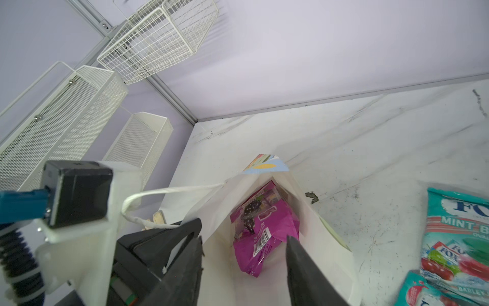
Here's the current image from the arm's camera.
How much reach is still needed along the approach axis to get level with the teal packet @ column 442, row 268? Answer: 9.5 cm
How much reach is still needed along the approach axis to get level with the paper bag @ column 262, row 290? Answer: 9.5 cm
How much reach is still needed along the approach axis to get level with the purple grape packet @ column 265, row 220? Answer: 15.9 cm
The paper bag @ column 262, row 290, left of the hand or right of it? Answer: Right
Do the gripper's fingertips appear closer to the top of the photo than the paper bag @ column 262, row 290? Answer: Yes
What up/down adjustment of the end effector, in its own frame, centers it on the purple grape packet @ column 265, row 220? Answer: Down: 15.4 cm
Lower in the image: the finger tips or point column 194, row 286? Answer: Point column 194, row 286
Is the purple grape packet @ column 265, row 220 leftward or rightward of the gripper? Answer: Right
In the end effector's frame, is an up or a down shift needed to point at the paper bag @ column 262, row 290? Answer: Down
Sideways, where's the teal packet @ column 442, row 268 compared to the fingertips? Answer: Right: 29.9 cm
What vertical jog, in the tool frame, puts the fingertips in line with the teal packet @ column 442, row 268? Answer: Down: 17.5 cm
